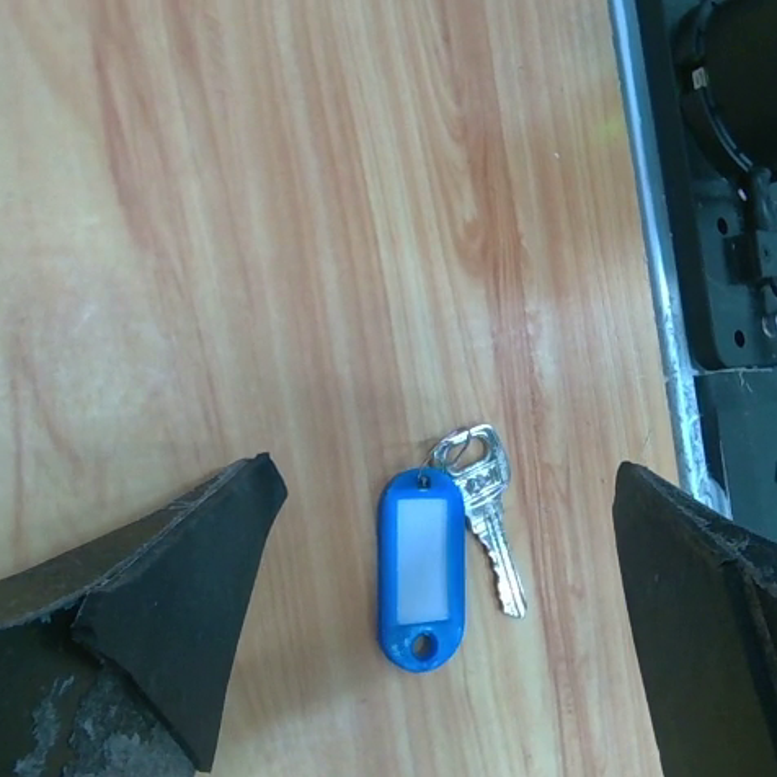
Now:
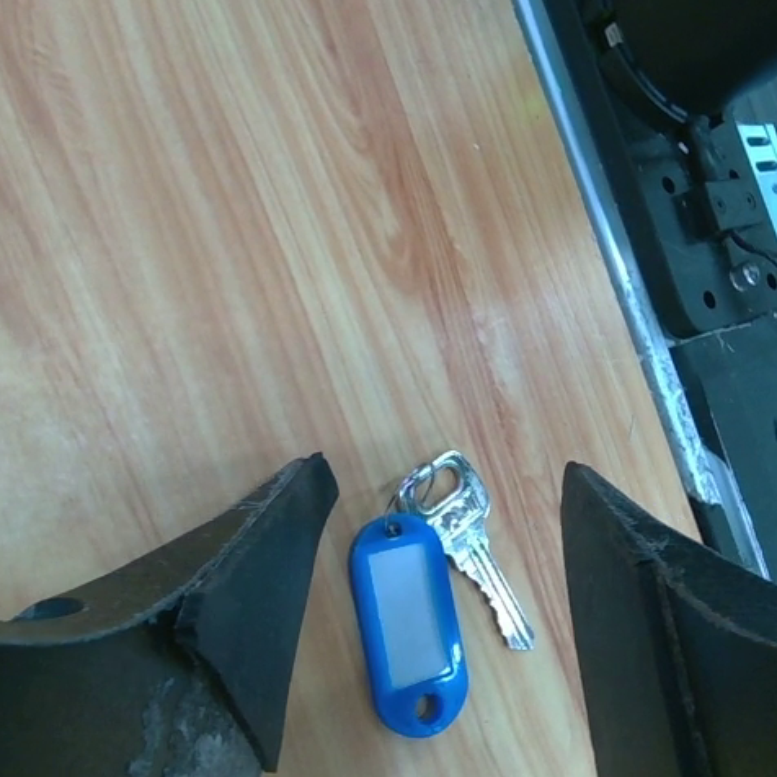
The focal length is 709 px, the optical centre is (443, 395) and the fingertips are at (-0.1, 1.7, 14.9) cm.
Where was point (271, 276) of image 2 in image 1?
[359, 234]
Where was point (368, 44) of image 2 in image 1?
[478, 43]
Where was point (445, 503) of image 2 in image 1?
[472, 469]
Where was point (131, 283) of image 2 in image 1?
[239, 214]
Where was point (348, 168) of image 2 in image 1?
[441, 152]
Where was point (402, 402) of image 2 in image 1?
[450, 370]
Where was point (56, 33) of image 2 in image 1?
out of view
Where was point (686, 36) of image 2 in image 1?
[767, 92]
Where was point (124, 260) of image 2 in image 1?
[237, 192]
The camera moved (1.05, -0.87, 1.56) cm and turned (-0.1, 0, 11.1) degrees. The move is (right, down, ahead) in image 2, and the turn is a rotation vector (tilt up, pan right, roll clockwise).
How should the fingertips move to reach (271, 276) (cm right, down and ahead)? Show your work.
In image 1: (359, 234)
Lens distortion: small
Corrected for the turn = (359, 234) rotated by (0.1, 0, -11.1) degrees = (329, 252)
Disparity in x = 329 - 271 = 58 px
Pixels from centre = 329 - 443 = -114 px
Depth = (focal length * move right - pixels from centre * move ahead) / disparity = (709 * 1.05 - (-114) * 1.56) / 58 = (744.45 - (-177.84)) / 58 = 922.29 / 58 = 15.9 cm
Right of the camera = (x - centre x) * depth / focal length = (271 - 443) * 15.9 / 709 = -3.9 cm
Down from the camera = (y - centre y) * depth / focal length = (276 - 395) * 15.9 / 709 = -2.7 cm
From the fingertips = (right, down, depth) - fingertips = (-3.9, -2.7, 15.9) - (-0.1, 1.7, 14.9) = (-3.8, -4.4, 1.0) cm
If I closed now, would that point be between the fingertips? no
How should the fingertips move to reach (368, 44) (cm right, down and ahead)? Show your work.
In image 1: (478, 43)
Lens distortion: small
Corrected for the turn = (478, 43) rotated by (0.1, 0, -11.1) degrees = (409, 41)
Disparity in x = 409 - 368 = 41 px
Pixels from centre = 409 - 443 = -34 px
Depth = (focal length * move right - pixels from centre * move ahead) / disparity = (709 * 1.05 - (-34) * 1.56) / 41 = (744.45 - (-53.04)) / 41 = 797.49 / 41 = 19.5 cm
Right of the camera = (x - centre x) * depth / focal length = (368 - 443) * 19.5 / 709 = -2.1 cm
Down from the camera = (y - centre y) * depth / focal length = (44 - 395) * 19.5 / 709 = -9.7 cm
From the fingertips = (right, down, depth) - fingertips = (-2.1, -9.7, 19.5) - (-0.1, 1.7, 14.9) = (-2.0, -11.4, 4.6) cm
If I closed now, would that point be between the fingertips? no
